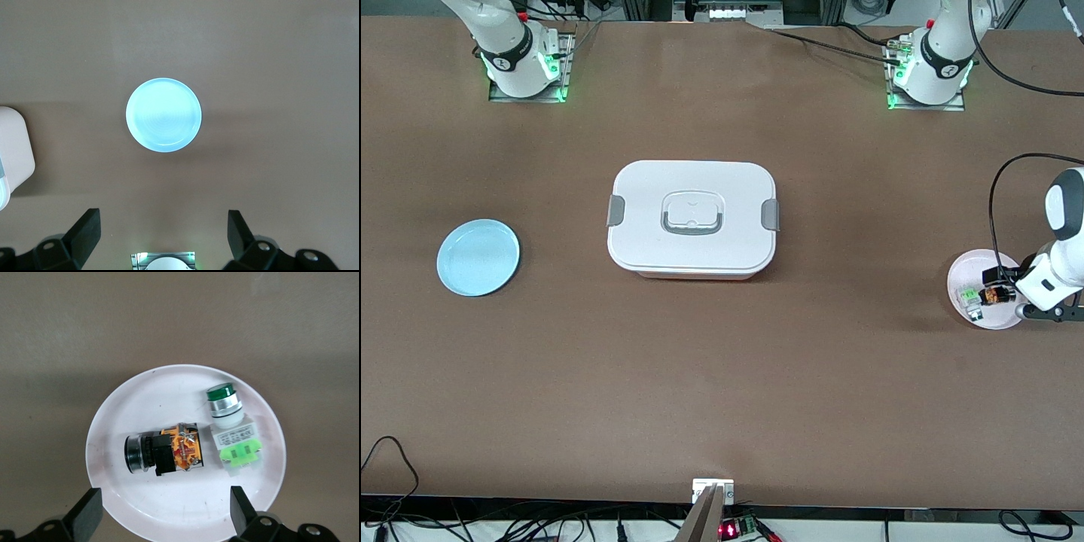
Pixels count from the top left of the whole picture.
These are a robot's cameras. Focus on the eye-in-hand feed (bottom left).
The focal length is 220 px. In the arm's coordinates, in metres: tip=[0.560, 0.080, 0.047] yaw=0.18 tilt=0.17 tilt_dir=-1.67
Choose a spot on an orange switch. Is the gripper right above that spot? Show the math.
Orange switch: pixel (168, 452)
Where the gripper would land: (171, 472)
Offset right in the image ≈ -0.002 m
Offset up in the image ≈ 0.020 m
Image right, in the arm's axes = (cos(yaw), sin(yaw)) = (cos(0.18), sin(0.18)) = (0.984, 0.179)
Image up, in the arm's axes = (-sin(yaw), cos(yaw)) = (-0.179, 0.984)
Move = offset right × image right + offset up × image up = -0.002 × (0.984, 0.179) + 0.020 × (-0.179, 0.984) = (-0.006, 0.019) m
Goal = tip + move = (0.560, 0.080) + (-0.006, 0.019) = (0.554, 0.099) m
Distance to move = √((-0.006)² + 0.019²) = 0.01992 m
Lined up (within 0.02 m)? 0.01992 < 0.02, so yes
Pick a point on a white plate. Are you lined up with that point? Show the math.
White plate: pixel (140, 395)
Where the gripper would land: (171, 472)
Offset right in the image ≈ -0.029 m
Offset up in the image ≈ 0.064 m
Image right, in the arm's axes = (cos(yaw), sin(yaw)) = (cos(0.18), sin(0.18)) = (0.984, 0.179)
Image up, in the arm's axes = (-sin(yaw), cos(yaw)) = (-0.179, 0.984)
Move = offset right × image right + offset up × image up = -0.029 × (0.984, 0.179) + 0.064 × (-0.179, 0.984) = (-0.040, 0.058) m
Goal = tip + move = (0.560, 0.080) + (-0.040, 0.058) = (0.520, 0.138) m
Distance to move = √((-0.040)² + 0.058²) = 0.070 m
Lined up (within 0.02 m)? 0.070 ≥ 0.02, so no
